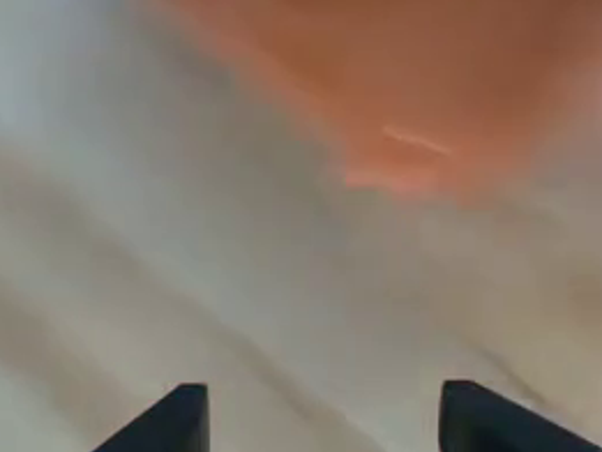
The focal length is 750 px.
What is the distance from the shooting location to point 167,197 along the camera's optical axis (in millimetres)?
266

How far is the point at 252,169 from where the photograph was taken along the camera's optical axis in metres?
0.258

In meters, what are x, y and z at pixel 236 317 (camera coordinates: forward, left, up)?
(0.260, 0.023, -0.032)

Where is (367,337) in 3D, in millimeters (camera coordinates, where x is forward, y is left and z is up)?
(248, -22, -37)

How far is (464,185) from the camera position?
0.789 feet

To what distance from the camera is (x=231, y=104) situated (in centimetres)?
25.9

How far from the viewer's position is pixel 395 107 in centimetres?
23.9

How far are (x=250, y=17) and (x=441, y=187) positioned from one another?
0.272 ft

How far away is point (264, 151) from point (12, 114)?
10.0 cm

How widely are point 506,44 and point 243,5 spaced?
3.31 inches

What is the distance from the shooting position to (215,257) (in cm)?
26.2

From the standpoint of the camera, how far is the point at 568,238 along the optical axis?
233 millimetres

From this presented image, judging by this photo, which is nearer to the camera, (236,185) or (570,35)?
(570,35)

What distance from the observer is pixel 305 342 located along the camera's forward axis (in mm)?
254

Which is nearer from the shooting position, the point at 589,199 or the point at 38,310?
the point at 589,199

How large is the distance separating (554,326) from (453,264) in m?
0.036

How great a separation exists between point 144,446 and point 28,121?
0.740ft

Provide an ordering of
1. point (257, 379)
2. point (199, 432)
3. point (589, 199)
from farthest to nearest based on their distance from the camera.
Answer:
point (257, 379) > point (589, 199) > point (199, 432)

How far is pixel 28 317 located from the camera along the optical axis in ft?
0.921

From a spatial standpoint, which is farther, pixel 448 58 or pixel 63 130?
pixel 63 130

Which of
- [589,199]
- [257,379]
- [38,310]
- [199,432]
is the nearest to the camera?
[199,432]

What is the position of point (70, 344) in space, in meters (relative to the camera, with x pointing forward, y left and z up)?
(0.277, 0.087, -0.045)

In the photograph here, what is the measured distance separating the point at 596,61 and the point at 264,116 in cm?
10.4
